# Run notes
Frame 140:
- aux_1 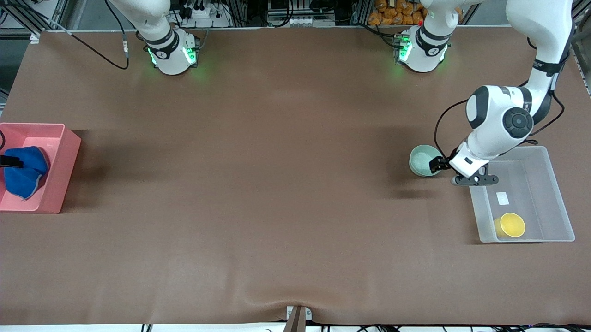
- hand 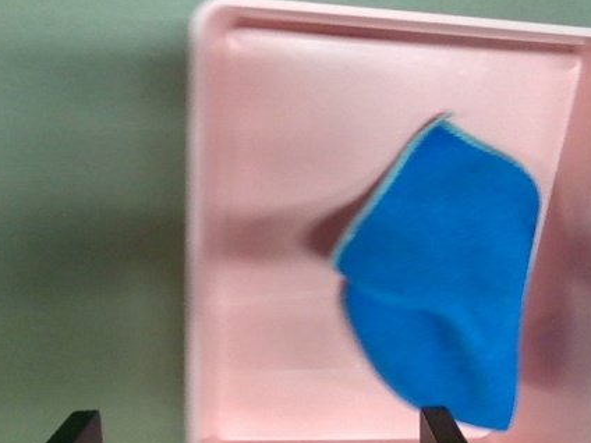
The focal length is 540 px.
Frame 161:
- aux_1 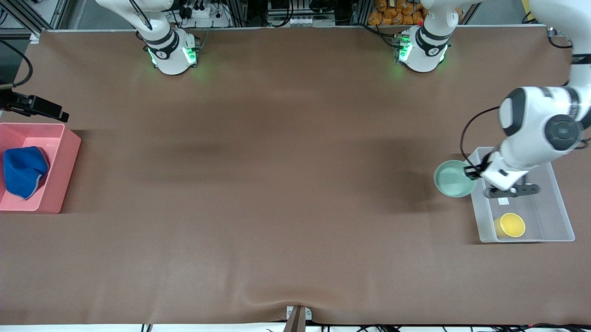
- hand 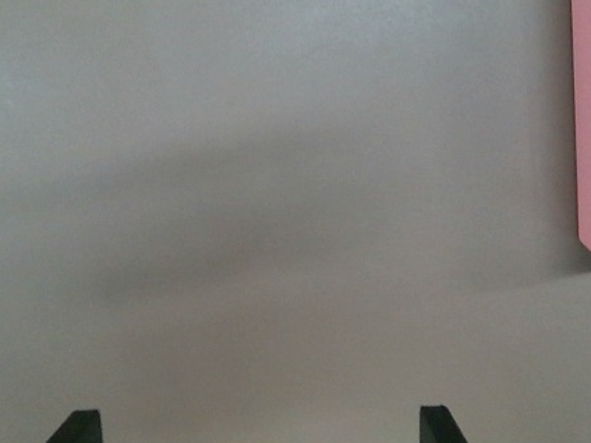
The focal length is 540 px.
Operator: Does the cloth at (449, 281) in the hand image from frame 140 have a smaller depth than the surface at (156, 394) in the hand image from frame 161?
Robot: yes
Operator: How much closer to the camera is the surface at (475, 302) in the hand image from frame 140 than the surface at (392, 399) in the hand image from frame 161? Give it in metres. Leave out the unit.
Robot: 0.366
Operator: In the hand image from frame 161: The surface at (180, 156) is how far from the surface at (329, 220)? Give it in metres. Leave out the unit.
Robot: 0.177
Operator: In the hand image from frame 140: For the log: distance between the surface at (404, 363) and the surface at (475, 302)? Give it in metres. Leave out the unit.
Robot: 0.070
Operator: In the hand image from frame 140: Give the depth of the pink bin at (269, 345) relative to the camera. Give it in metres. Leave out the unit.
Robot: 0.383
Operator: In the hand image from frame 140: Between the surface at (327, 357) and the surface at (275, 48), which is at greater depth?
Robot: surface at (327, 357)
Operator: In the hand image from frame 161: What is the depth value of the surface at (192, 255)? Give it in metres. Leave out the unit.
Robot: 0.617
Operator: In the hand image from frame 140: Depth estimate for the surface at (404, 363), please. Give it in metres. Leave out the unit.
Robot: 0.343
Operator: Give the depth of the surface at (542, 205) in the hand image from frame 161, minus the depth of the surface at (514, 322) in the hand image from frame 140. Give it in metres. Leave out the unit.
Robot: 0.287
